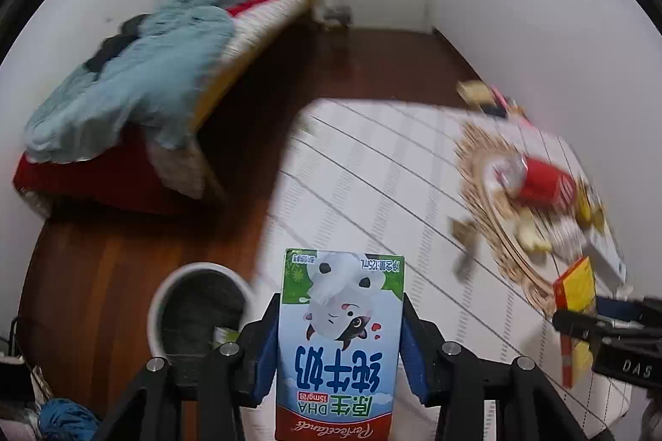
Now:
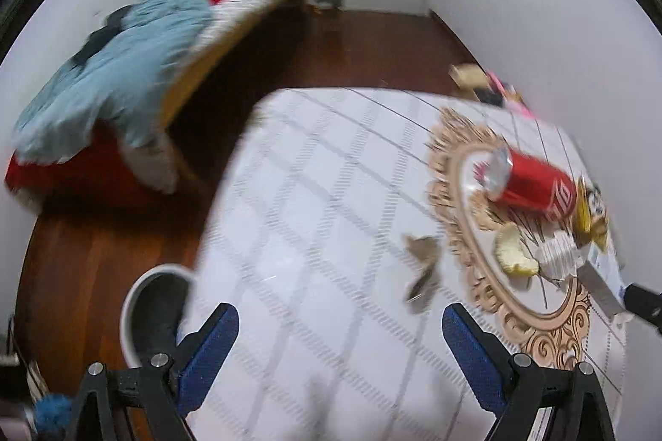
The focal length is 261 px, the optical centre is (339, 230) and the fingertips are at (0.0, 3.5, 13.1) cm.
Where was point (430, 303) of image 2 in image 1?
[472, 276]
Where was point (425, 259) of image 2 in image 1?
[463, 242]
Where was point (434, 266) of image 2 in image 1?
[472, 247]
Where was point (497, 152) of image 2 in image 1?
[513, 157]
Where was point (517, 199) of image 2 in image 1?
[531, 194]
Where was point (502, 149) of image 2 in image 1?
[516, 156]
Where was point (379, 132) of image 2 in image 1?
[415, 140]
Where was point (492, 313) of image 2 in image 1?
[518, 283]
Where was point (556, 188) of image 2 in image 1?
[561, 184]
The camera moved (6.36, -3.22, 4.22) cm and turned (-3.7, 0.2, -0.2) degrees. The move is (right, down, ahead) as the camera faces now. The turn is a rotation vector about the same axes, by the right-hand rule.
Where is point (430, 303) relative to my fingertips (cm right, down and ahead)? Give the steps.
In image 1: (472, 276)
Lens distortion: large, but it mostly cancels out here
Without the rotation = (472, 276) rotated by (3.7, -0.2, 0.2) degrees = (470, 259)
Shift in y = 259 - 303 = -44 px
Pixels from centre = 259 - 230 = 29 px
Depth = (focal length · move down - pixels from centre · move ahead) / shift = (261 · (-3.22) - 29 · 4.22) / (-44) = (-840.42 - 122.38) / (-44) = -962.8 / (-44) = 21.9 cm
Right of the camera ≈ 8.2 cm
Down from the camera ≈ 6.6 cm
From the fingertips = (right, down, depth) - fingertips = (8.2, 6.6, 21.9) - (0.0, 3.5, 13.1) = (8.2, 3.1, 8.8) cm
Between the fingers? no
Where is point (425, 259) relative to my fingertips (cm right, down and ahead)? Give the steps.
In image 1: (463, 242)
Lens distortion: too large to triangulate
Depth ≈ 23.7 cm
Right of the camera ≈ 8.1 cm
Down from the camera ≈ 2.8 cm
From the fingertips = (right, down, depth) - fingertips = (8.1, 2.8, 23.7) - (0.0, 3.5, 13.1) = (8.1, -0.7, 10.6) cm
Between the fingers? no
